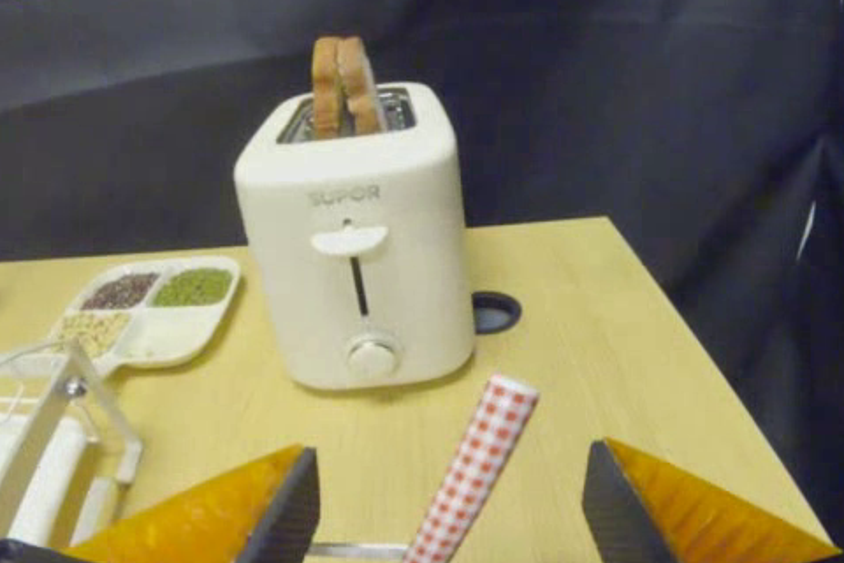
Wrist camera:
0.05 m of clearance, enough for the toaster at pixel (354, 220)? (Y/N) N
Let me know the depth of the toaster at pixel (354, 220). 0.292 m
